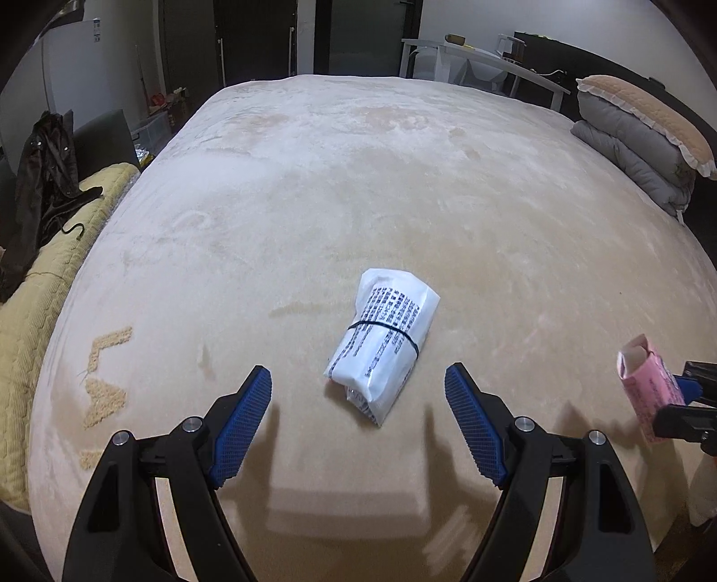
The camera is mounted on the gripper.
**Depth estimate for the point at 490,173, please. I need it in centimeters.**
32.5 centimeters

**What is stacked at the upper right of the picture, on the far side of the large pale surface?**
It is a stack of pillows or folded bedding, with a peach-coloured one on top.

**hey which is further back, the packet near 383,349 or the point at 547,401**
the point at 547,401

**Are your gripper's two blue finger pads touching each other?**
No, they are apart.

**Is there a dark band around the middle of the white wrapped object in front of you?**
Yes, a thin dark band goes around its middle.

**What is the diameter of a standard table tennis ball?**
A standard table tennis ball is 40 millimetres in diameter.

